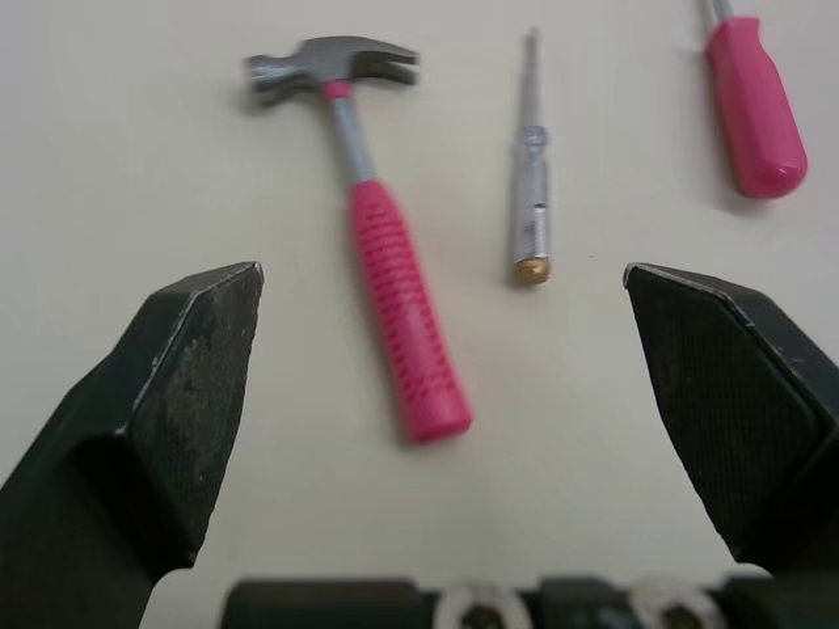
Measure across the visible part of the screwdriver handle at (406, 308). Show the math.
True size ≈ 2.1 cm
Edge pixels: (376, 316), (430, 302)
Size in pixels = sqrt((430 - 376)^2 + (316 - 302)^2) = 56 px
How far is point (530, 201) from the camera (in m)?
0.213
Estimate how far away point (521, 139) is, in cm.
22.8
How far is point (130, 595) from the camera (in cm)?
6.1
